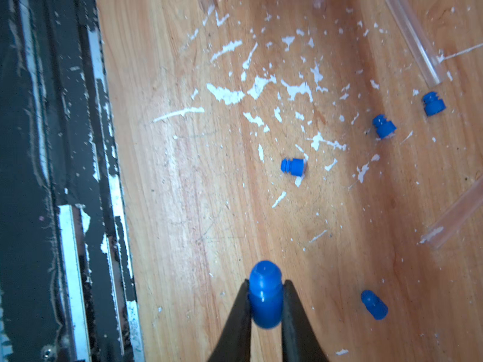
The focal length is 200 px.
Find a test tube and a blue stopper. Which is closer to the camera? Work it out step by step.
Test tube: pixel (469, 201), depth ≈ 20.7 cm
Blue stopper: pixel (266, 287), depth ≈ 8.1 cm
Depths: 8.1 < 20.7
Closer to the camera: blue stopper
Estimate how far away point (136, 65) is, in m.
0.204
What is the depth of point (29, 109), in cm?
19.6
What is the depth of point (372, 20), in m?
0.219
